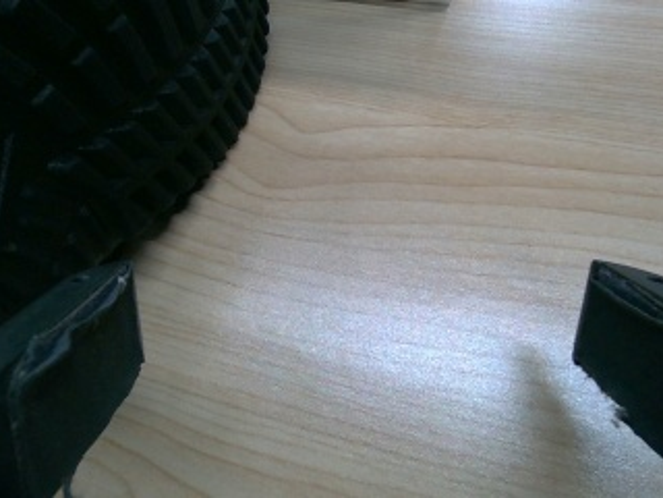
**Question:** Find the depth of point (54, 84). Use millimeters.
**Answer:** 98 millimeters

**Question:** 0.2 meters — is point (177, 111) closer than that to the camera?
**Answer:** yes

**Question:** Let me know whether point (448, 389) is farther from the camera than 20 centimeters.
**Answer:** no

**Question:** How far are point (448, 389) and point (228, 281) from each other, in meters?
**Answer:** 0.068 meters

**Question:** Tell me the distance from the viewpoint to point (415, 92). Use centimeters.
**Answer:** 16.2 centimeters

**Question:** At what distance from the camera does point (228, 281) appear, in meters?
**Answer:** 0.133 meters

